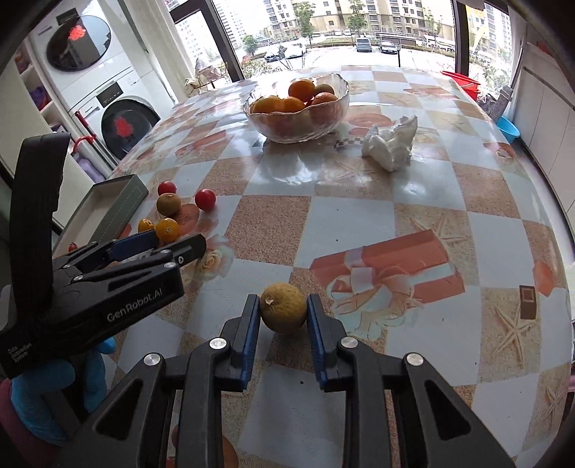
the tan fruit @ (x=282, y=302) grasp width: 2.3 centimeters
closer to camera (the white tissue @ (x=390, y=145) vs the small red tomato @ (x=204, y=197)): The white tissue
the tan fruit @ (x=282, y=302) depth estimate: 10.5 centimeters
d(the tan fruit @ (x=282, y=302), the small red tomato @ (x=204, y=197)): 13.2 centimeters
